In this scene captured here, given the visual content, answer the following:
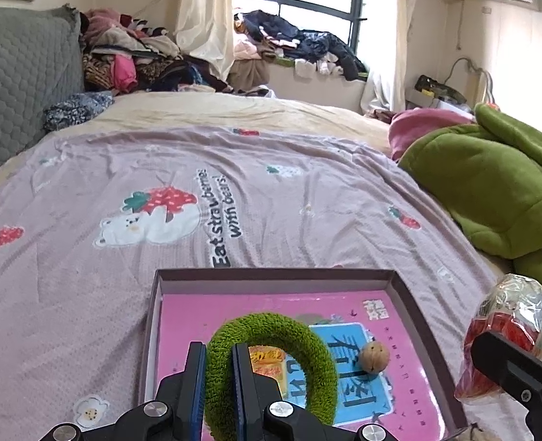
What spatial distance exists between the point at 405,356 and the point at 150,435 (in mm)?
309

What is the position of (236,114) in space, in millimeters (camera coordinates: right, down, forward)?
(-114, -393, 1049)

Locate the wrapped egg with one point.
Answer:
(515, 300)

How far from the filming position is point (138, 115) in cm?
95.3

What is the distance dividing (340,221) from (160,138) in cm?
47.9

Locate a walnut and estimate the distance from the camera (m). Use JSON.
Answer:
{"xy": [373, 357], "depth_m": 0.255}

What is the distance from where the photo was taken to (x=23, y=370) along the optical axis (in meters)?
0.179

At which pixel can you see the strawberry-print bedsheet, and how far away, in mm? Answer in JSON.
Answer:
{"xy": [82, 214], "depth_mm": 395}

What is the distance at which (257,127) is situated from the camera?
939mm

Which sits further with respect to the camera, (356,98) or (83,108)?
(356,98)

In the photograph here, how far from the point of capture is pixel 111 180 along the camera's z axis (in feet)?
1.605

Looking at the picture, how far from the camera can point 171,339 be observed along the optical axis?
25.9 centimetres

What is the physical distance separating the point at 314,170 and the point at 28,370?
0.601 meters

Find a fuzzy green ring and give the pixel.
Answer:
[316, 368]

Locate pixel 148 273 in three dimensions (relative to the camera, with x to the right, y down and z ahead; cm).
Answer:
(-14.4, 5.9, 32.4)

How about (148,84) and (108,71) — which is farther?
(148,84)

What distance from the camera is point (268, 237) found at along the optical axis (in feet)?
1.387

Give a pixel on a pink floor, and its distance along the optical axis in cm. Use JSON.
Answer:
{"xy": [275, 300], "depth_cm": 32.4}

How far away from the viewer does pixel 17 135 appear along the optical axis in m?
0.674

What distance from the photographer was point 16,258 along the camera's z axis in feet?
0.958

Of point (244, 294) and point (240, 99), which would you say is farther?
point (240, 99)

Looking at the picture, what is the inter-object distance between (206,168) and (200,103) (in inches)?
29.02
